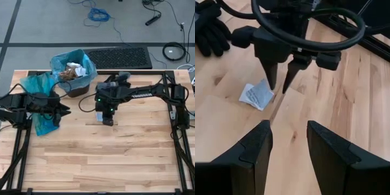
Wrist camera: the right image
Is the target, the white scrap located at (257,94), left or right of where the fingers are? The white scrap located at (257,94)? left.
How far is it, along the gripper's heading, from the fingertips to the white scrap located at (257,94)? About 245 millimeters, forward only.
